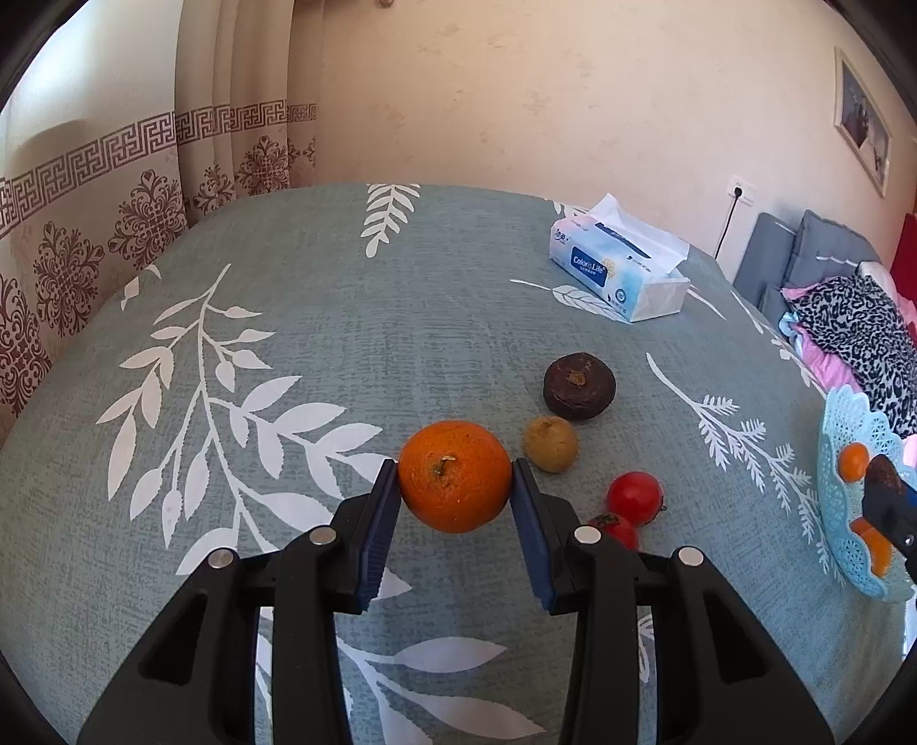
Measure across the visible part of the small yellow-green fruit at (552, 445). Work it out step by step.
Physical size ≈ 3.0 cm
Edges: (529, 422), (572, 465)
Size in pixels = √((572 - 529)² + (465 - 422)²) = 61 px
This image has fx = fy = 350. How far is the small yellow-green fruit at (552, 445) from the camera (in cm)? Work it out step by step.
Distance from the camera = focal length × physical size / size in pixels = 350 × 3.0 / 61 = 17.2 cm
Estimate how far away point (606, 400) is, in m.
0.188
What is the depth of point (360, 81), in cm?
68.7
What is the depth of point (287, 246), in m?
0.305
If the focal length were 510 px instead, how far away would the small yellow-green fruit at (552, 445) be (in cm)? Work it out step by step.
Distance from the camera = focal length × physical size / size in pixels = 510 × 3.0 / 61 = 25.1 cm
